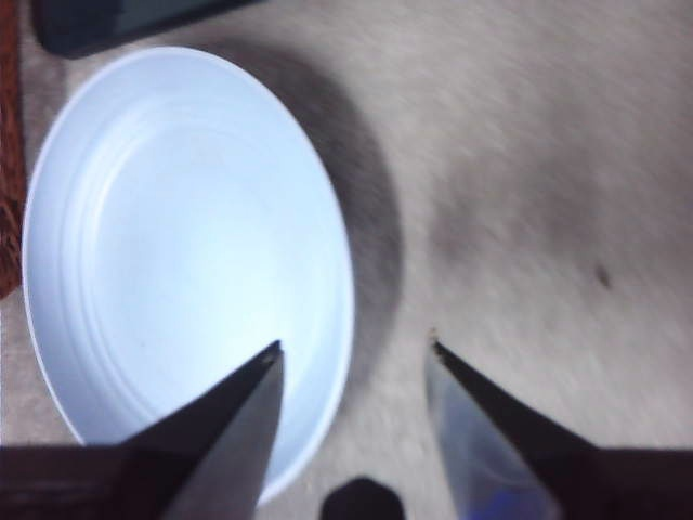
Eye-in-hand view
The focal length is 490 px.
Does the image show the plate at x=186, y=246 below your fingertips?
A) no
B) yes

A)

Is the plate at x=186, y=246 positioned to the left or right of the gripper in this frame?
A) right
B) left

B)

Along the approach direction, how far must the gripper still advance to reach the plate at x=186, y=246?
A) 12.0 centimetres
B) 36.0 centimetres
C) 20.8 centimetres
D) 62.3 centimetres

A)

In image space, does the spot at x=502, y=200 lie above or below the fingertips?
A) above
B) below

A)

